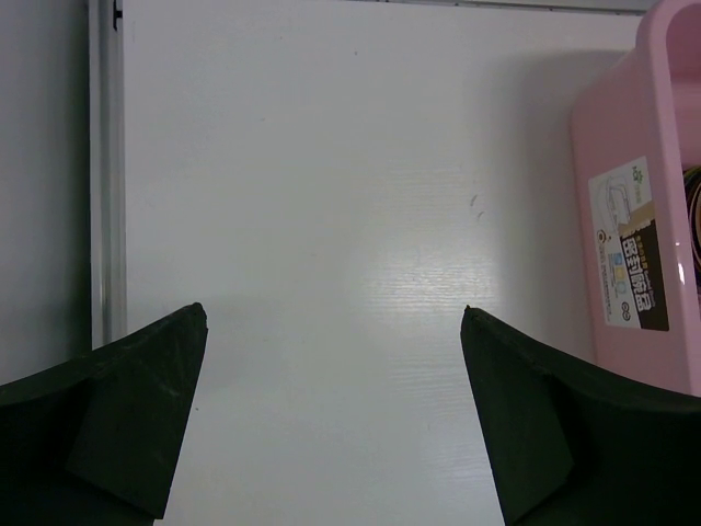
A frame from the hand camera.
- distance from camera to the spot at pixel (154, 92)?
- It's roughly 0.418m from the lens.
- What's the distance to the spot at pixel (414, 507) from the camera position?
- I'd say 0.425m.
- how far is it the spot at pixel (44, 345) to the spot at pixel (414, 507)
- 0.403m or so.
